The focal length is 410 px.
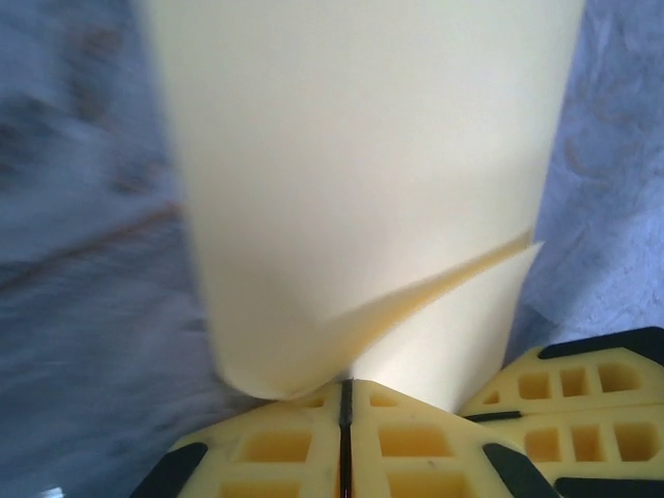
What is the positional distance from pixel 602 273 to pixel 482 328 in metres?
0.096

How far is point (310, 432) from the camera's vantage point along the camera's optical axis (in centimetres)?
6.7

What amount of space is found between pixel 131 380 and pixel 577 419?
0.119 meters

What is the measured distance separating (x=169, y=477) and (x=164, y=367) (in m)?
0.016

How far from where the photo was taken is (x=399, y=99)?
7.1cm

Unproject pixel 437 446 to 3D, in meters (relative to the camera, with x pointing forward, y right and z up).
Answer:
(0.066, 0.016, -0.032)

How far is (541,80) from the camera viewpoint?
0.314 ft

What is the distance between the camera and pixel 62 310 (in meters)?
0.051

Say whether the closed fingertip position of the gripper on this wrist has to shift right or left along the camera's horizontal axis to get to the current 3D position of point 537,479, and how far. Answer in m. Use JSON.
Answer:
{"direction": "right", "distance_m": 0.025}

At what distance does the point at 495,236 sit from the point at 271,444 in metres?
0.077

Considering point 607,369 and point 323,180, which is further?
point 607,369

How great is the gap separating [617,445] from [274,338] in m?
0.102

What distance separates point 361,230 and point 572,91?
0.075m

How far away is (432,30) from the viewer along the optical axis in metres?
0.070

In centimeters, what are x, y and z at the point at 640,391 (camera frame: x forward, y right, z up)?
(11.4, 8.6, -4.0)

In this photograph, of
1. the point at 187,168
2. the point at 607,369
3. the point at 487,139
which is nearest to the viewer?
the point at 187,168

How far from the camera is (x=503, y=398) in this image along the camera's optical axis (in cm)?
13.6

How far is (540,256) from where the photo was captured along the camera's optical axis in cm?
13.4

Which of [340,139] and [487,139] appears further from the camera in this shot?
[487,139]

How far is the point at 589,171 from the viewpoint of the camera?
0.133m

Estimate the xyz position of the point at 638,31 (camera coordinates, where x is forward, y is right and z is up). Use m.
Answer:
(0.117, 0.087, 0.063)

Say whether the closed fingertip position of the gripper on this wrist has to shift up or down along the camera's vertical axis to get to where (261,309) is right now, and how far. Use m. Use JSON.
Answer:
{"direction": "up", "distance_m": 0.025}

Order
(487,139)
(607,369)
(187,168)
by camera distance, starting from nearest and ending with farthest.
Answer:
(187,168)
(487,139)
(607,369)

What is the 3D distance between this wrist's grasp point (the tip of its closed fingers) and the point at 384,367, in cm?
1.4

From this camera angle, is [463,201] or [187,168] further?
[463,201]

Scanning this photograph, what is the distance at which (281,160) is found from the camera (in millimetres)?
61

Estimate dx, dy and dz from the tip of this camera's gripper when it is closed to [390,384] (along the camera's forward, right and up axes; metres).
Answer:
(0.012, 0.013, 0.000)
